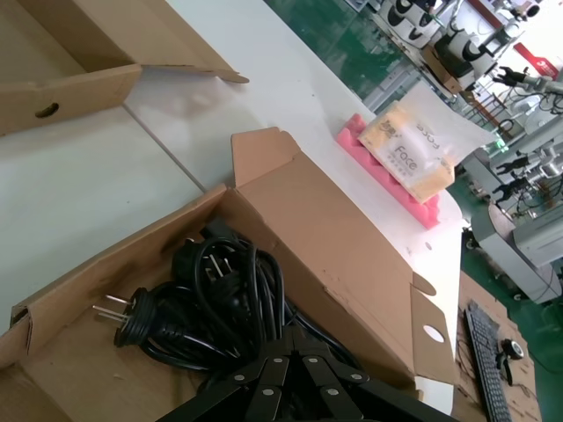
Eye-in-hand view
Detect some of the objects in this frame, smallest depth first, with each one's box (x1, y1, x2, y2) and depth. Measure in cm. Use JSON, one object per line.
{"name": "brown cardboard box", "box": [0, 128, 454, 422], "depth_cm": 19.8}
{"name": "black power cable", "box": [114, 222, 361, 389], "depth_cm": 21.9}
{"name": "brown cardboard box", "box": [0, 0, 248, 135], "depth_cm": 33.6}
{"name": "white tissue pack", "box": [359, 82, 495, 203], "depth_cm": 53.9}
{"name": "brown cardboard box", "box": [452, 273, 541, 422], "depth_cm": 118.4}
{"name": "black keyboard", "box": [465, 302, 512, 422], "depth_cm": 125.8}
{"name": "brown cardboard box", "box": [421, 45, 463, 94], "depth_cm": 162.6}

